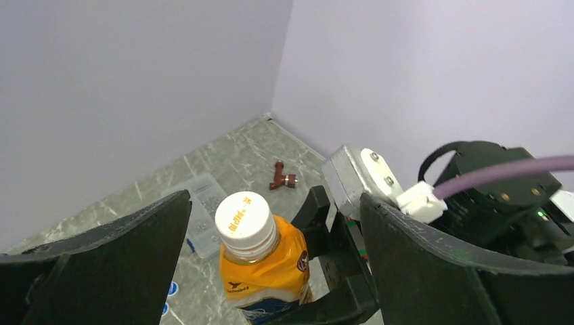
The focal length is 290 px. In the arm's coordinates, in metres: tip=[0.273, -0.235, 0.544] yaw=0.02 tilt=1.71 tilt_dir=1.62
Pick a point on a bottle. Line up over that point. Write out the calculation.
Bottle: at (264, 255)
Spot straight below the gripper: (270, 211)
Gap right in the picture ~ 0.002 m
Gap up in the picture ~ -0.012 m
Picture right, in the arm's axes = (cos(yaw), sin(yaw)) = (cos(0.02), sin(0.02)) = (1.000, 0.020)
Picture up, in the arm's axes = (-sin(yaw), cos(yaw)) = (-0.020, 1.000)
Move = gap right * picture right + gap up * picture up = 0.002 * (1.000, 0.020) + (-0.012) * (-0.020, 1.000) = (0.002, -0.012) m
Goal = tip + move = (0.273, -0.235) + (0.002, -0.012) = (0.275, -0.247) m
Length of the move = sqrt(0.002**2 + (-0.012)**2) = 0.012 m
Lined up before moving (within 0.02 m)? 0.012 < 0.02, so yes
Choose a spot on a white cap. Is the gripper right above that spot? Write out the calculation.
White cap: at (246, 225)
Spot straight below the gripper: (270, 211)
Gap right in the picture ~ -0.011 m
Gap up in the picture ~ -0.008 m
Picture right, in the arm's axes = (cos(yaw), sin(yaw)) = (cos(0.02), sin(0.02)) = (1.000, 0.020)
Picture up, in the arm's axes = (-sin(yaw), cos(yaw)) = (-0.020, 1.000)
Move = gap right * picture right + gap up * picture up = -0.011 * (1.000, 0.020) + (-0.008) * (-0.020, 1.000) = (-0.011, -0.008) m
Goal = tip + move = (0.273, -0.235) + (-0.011, -0.008) = (0.262, -0.243) m
Length of the move = sqrt((-0.011)**2 + (-0.008)**2) = 0.014 m
Lined up (within 0.02 m)? 0.014 < 0.02, so yes
